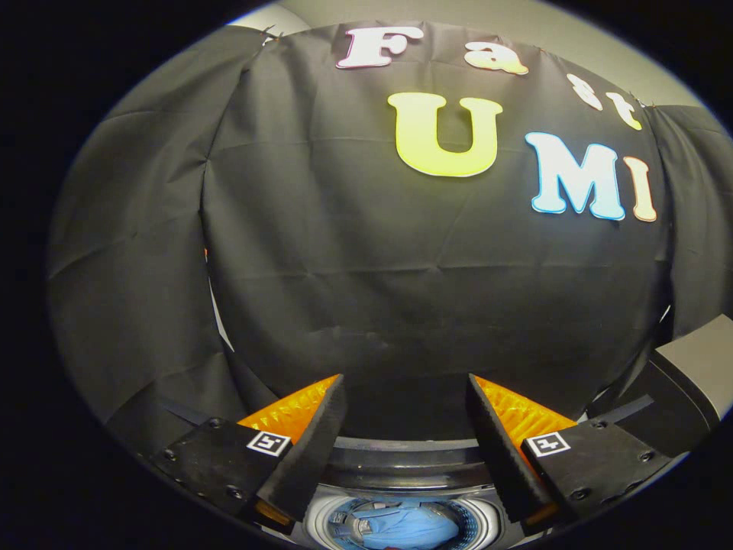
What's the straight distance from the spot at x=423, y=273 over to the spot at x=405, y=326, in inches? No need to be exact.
7 inches

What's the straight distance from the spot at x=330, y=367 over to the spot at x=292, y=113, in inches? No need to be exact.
31 inches

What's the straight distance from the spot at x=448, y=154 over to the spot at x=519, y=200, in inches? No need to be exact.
10 inches

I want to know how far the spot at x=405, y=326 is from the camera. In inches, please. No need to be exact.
26 inches

